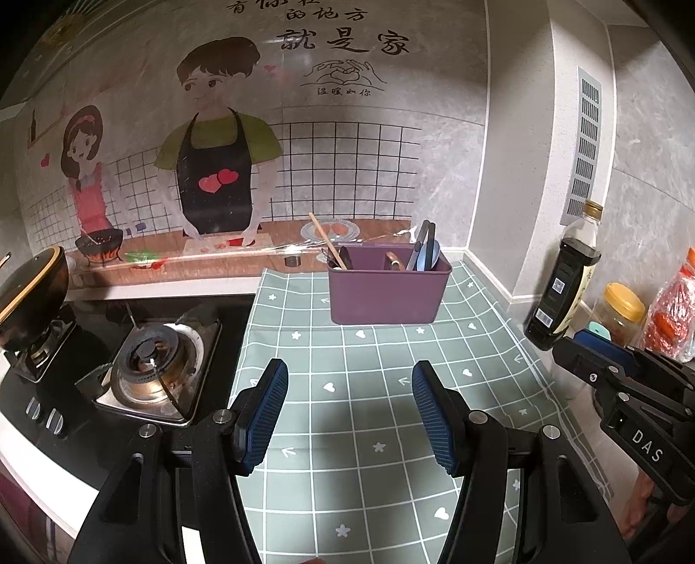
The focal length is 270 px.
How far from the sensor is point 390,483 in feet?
0.726

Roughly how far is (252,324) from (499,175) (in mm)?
520

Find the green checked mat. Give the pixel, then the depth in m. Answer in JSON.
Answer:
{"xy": [369, 434], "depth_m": 0.272}

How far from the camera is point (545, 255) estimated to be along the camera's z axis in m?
0.369

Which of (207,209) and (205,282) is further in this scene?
(205,282)

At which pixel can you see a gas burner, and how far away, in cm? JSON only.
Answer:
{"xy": [152, 365], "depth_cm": 29.1}

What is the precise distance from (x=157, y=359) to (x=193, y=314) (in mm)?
93

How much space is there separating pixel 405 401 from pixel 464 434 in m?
0.261

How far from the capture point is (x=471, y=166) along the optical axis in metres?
0.465

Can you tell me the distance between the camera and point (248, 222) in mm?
493

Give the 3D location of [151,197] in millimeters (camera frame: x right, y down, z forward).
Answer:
(-419, -204, 425)

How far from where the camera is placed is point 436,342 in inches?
15.74

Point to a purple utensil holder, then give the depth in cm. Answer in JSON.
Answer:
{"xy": [387, 286], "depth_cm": 38.8}

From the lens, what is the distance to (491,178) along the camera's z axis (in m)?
0.444

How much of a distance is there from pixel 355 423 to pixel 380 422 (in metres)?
0.030

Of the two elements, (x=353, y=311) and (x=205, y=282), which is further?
(x=205, y=282)

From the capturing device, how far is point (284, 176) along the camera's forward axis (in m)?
0.452

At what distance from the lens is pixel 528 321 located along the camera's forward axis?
431 mm

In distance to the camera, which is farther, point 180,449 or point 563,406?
point 563,406

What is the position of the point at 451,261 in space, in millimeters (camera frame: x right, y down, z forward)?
(232, -71, 570)
